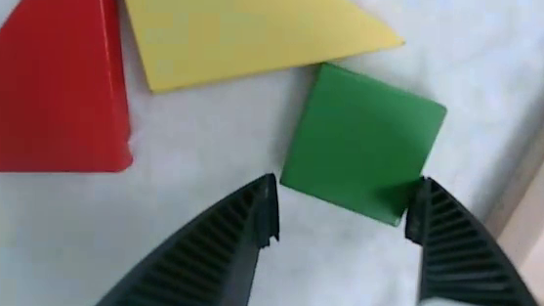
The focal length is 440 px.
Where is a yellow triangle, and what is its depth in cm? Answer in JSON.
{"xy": [221, 5], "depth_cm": 12.1}
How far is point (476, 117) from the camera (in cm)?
12.6
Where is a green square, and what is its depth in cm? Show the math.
Pixel: (366, 134)
Endpoints: (339, 206), (385, 84)
Span in the image = sqrt((385 - 339)**2 + (206 - 84)**2) = 130 px
Real span ~ 3.8 cm
Depth = focal length * real span / span in the image = 440 * 3.8 / 130 = 12.9 cm
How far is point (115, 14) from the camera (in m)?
0.127
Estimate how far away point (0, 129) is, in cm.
13.2
